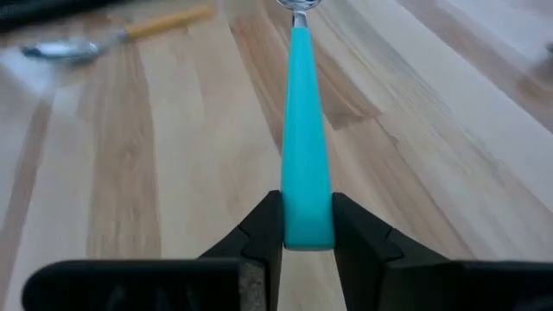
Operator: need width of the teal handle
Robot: 16 millimetres
